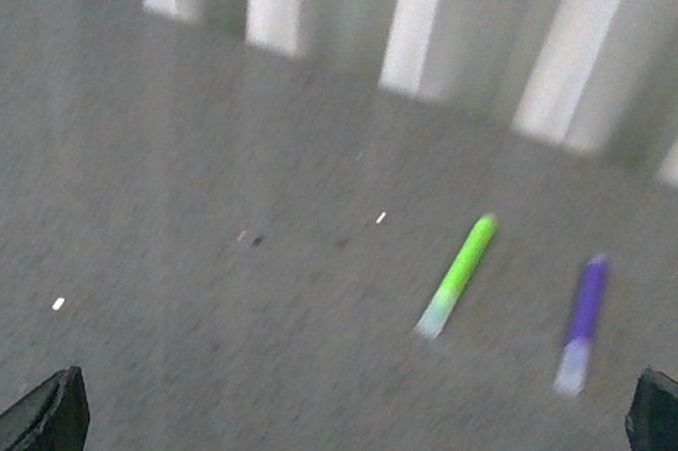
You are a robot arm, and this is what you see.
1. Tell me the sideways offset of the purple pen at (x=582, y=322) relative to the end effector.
right by 0.196 metres
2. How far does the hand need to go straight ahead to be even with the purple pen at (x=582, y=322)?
around 0.310 metres
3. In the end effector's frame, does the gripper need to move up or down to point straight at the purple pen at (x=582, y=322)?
down
